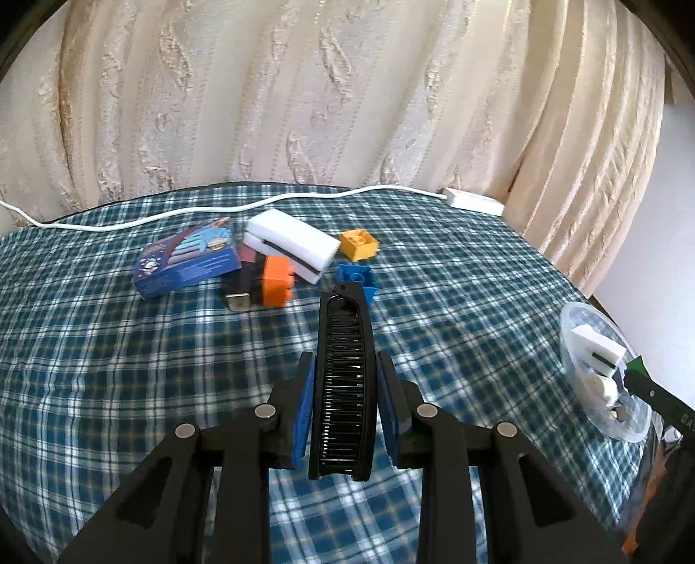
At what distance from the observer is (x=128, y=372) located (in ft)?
0.454

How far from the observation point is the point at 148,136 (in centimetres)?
26.8

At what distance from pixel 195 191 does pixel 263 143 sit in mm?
127

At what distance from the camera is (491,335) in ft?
0.803

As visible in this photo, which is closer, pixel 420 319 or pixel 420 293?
pixel 420 319

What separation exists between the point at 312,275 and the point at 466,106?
44.3 cm

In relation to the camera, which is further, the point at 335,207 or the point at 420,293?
the point at 335,207

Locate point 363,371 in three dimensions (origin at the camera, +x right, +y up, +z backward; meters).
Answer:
(0.007, -0.038, -0.110)

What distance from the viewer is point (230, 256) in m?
0.206

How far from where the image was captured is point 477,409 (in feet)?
0.583

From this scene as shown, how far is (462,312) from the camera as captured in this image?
10.40 inches

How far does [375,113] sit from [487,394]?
0.413m

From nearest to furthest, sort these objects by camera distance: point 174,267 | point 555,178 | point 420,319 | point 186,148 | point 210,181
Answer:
point 174,267
point 420,319
point 186,148
point 210,181
point 555,178

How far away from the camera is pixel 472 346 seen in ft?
0.752

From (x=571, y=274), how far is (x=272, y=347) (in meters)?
1.197

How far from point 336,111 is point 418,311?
1.052 ft

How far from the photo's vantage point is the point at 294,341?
199 millimetres

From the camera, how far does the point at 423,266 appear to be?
31.8 cm

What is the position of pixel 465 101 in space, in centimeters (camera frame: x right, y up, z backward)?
(22.0, 33.8, -38.2)

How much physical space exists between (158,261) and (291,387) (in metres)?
0.183

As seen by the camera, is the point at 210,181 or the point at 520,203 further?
the point at 520,203

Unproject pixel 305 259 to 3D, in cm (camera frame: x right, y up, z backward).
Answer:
(-3.8, 2.0, -23.6)

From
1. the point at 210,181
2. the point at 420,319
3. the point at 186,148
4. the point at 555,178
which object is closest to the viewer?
the point at 420,319
